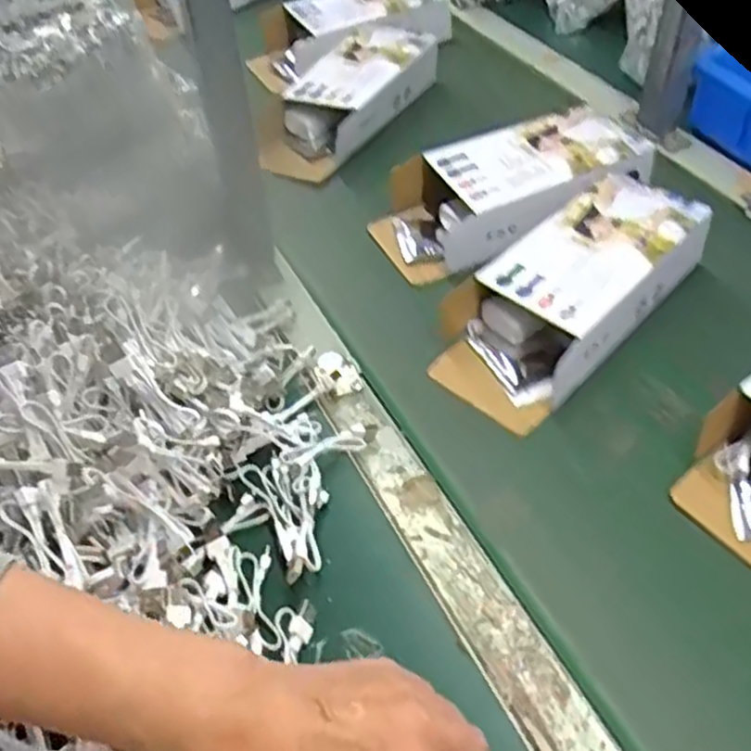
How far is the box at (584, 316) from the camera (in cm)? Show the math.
Edges: (459, 397), (666, 190)
Actual size ≈ 23.4 cm
Apparent size = √((666 − 459)² + (397 − 190)²) = 293 px
Focal length ≈ 730 px
Depth = focal length × actual size ÷ apparent size = 730 × 23.4 ÷ 293 = 58.3 cm
